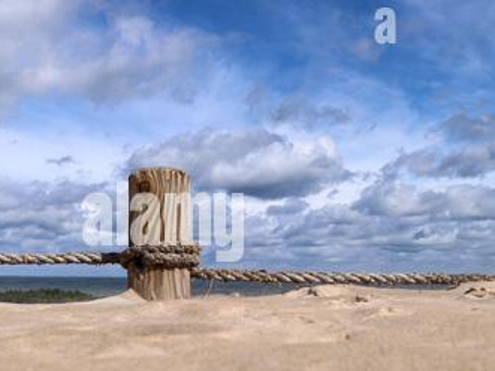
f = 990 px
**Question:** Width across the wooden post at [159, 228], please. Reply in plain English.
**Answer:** The wooden post at [159, 228]: about 0.12 m.

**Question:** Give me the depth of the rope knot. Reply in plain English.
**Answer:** About 1.92 m.

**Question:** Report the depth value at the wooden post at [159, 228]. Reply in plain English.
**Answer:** I'd say 1.94 m.

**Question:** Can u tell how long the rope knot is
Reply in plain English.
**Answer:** 0.16 m or so.

